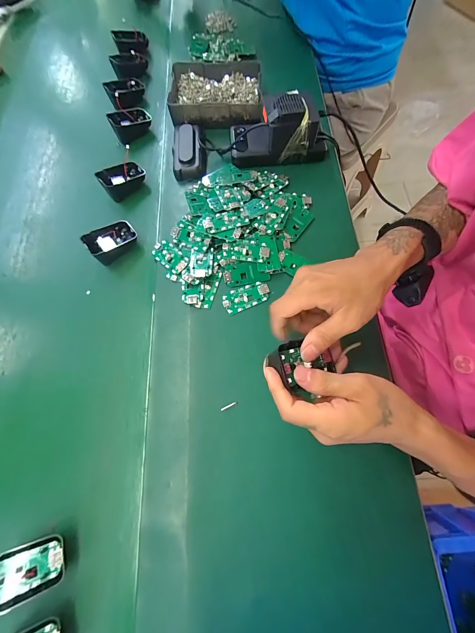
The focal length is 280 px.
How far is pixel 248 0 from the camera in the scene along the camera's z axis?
0.591 m

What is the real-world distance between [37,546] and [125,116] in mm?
616

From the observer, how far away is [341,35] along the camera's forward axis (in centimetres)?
53.1

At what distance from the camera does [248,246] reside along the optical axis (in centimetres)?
37.8

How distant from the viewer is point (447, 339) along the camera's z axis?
376mm

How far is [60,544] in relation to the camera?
307 millimetres

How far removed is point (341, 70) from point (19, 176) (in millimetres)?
696

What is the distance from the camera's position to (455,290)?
0.397 meters

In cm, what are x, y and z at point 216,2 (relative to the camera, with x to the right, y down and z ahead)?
(-5.2, -76.9, 62.2)

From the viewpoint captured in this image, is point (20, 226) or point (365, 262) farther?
point (20, 226)

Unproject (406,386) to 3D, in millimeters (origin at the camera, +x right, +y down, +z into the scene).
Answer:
(248, 101, 407)

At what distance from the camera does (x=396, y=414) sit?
23.7 cm

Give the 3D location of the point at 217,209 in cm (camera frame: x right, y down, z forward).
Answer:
(-2.9, -15.7, 39.1)

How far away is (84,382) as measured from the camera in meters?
0.393

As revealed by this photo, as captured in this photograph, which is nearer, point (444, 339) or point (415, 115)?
point (444, 339)

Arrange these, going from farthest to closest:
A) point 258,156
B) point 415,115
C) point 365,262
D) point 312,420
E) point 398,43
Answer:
point 415,115
point 398,43
point 258,156
point 365,262
point 312,420

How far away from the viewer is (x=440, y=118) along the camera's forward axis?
4.348 feet

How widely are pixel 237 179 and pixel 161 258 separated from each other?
0.561 ft

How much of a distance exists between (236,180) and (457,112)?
5.690 feet

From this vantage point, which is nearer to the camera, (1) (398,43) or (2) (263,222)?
(2) (263,222)

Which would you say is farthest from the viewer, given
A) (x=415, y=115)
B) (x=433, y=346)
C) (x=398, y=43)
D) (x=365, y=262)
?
(x=415, y=115)

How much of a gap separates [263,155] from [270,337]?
292 mm

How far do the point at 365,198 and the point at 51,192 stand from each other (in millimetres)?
1093
